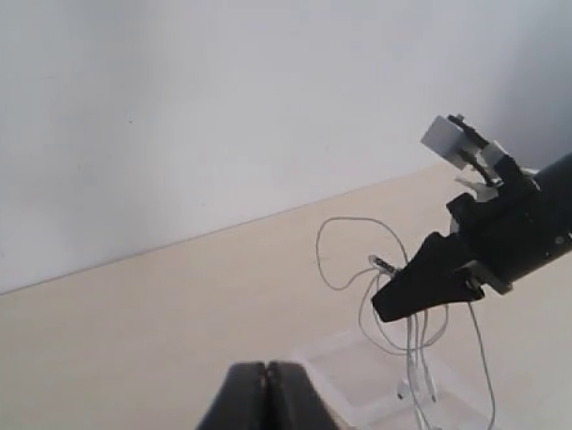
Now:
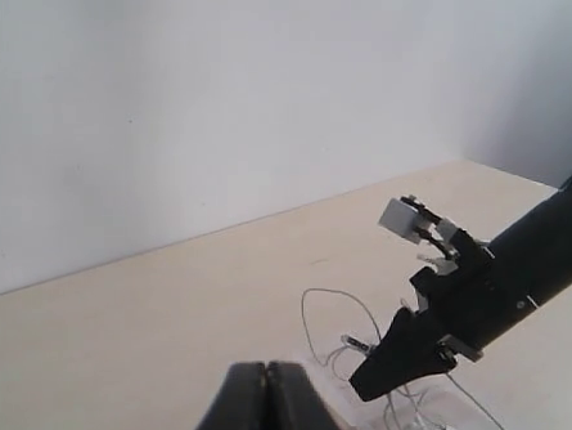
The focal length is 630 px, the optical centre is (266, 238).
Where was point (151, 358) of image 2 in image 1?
[151, 359]
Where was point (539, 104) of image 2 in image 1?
[538, 104]
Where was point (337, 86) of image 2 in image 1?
[337, 86]
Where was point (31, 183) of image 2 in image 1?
[31, 184]
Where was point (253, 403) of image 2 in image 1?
on the gripper
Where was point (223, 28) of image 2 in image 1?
[222, 29]
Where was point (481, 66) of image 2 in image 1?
[481, 66]
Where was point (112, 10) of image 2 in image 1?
[112, 11]
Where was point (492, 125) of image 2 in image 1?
[492, 125]
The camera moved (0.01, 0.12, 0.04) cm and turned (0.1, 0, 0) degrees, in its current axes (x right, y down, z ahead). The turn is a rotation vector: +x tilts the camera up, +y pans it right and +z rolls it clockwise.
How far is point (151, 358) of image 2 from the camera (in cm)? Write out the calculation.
Same point in image 1: (151, 359)
Lens distortion: small
With the camera's turn undone = (151, 359) rotated by (-0.1, 0, 0) degrees = (151, 360)
Shift in y = 360 − 358 = 2 px, too small to triangulate
Depth ≈ 58.6 cm
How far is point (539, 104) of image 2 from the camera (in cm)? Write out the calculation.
Same point in image 1: (538, 104)
Lens distortion: small
With the camera's turn undone = (538, 104) rotated by (-0.1, 0, 0) degrees = (538, 105)
Shift in x = 538 − 539 = -1 px, too small to triangulate
Depth ≈ 118.3 cm
